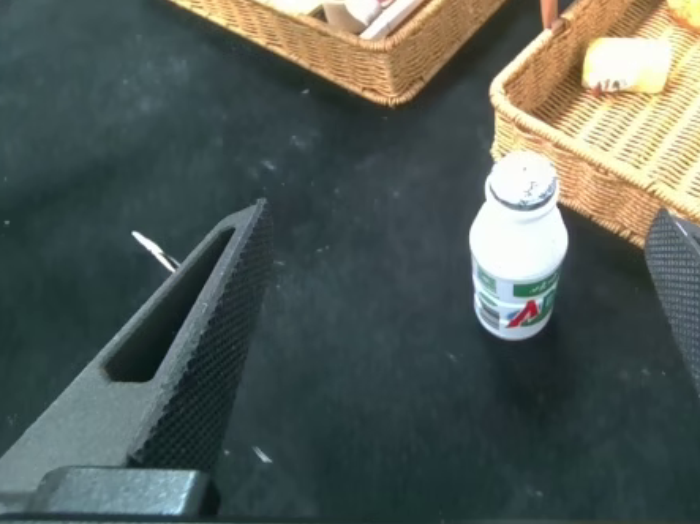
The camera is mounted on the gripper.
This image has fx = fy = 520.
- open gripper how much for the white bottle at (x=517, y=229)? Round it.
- It measures about 2 inches.
